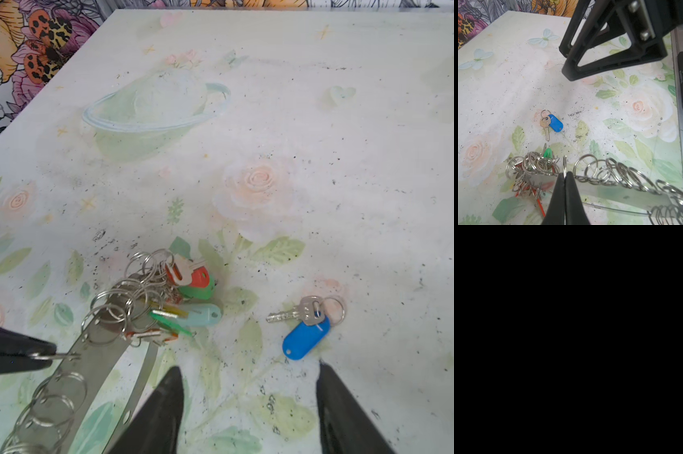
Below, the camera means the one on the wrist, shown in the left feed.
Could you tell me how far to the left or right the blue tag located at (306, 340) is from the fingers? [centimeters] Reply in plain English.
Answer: The arm's lateral step to align the jaws with the blue tag located at (306, 340) is 5.2 cm to the right.
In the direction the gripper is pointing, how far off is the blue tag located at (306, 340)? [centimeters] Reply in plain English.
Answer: To be level with the blue tag located at (306, 340), the gripper must still advance 10.7 cm.
